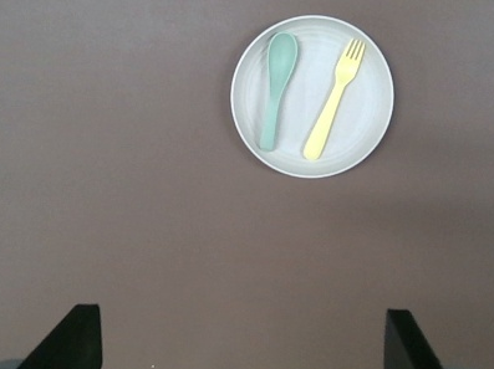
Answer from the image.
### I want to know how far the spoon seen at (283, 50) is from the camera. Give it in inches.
23.5 in

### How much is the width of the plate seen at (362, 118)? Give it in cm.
20.4 cm

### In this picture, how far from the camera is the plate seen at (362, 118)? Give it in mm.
613 mm

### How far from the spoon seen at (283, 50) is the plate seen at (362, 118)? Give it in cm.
13.2 cm

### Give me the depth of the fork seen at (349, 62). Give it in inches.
23.6 in

